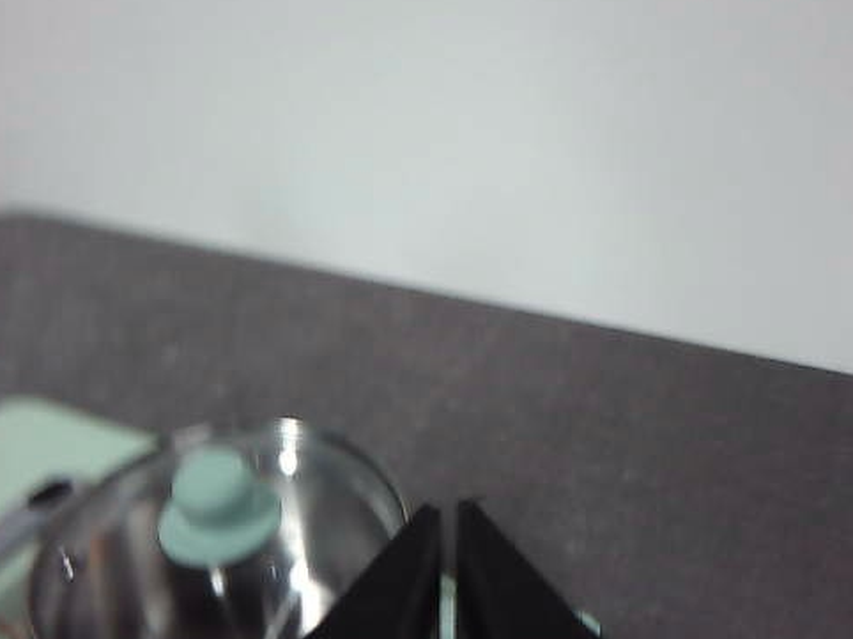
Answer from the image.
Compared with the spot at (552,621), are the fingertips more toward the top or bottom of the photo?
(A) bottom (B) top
B

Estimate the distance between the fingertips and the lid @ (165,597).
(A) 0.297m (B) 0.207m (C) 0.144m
A

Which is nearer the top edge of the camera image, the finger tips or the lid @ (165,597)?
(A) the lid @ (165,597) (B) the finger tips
B

